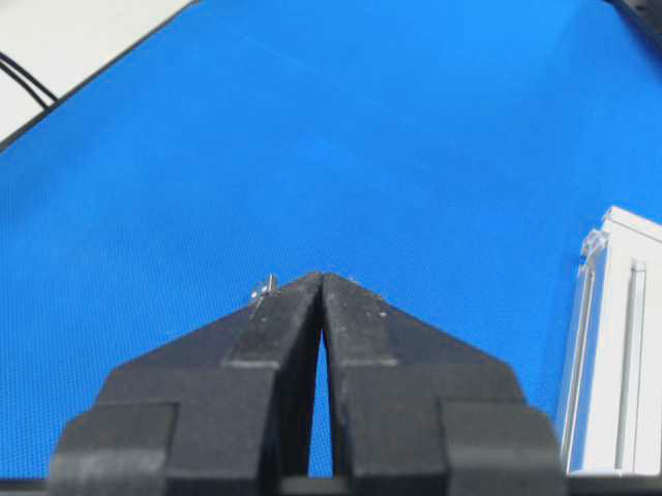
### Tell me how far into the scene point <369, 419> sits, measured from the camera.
It's 3.3 inches away.

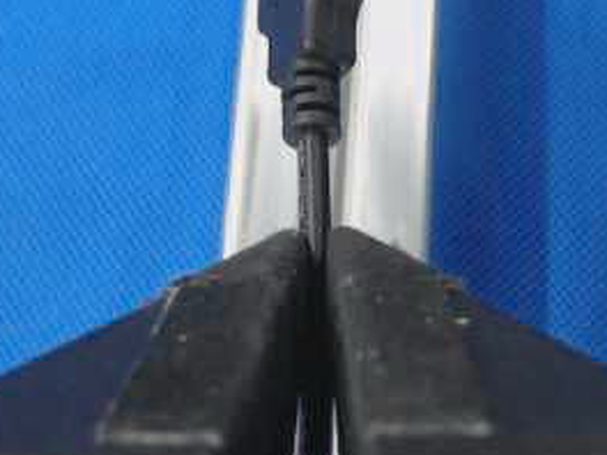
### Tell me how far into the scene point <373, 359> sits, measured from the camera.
It's 4.1 inches away.

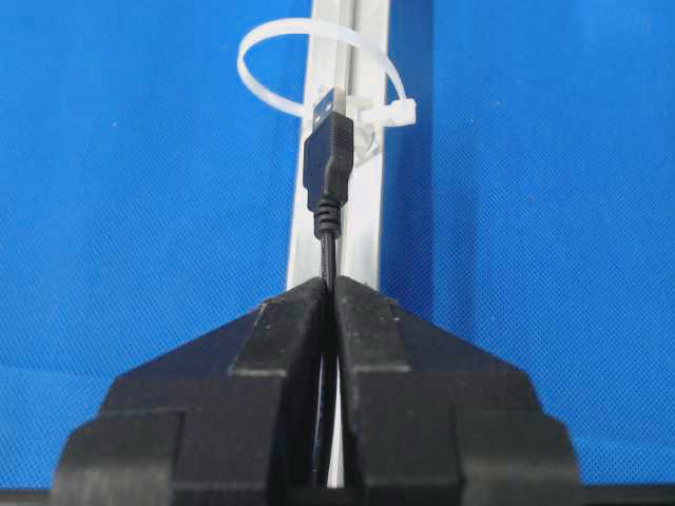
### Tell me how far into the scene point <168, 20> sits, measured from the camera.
It's 11.4 inches away.

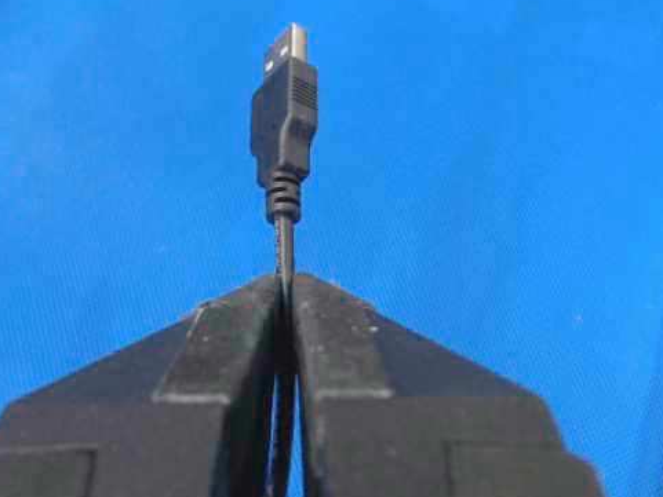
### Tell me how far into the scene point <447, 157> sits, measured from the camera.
It's 11.1 inches away.

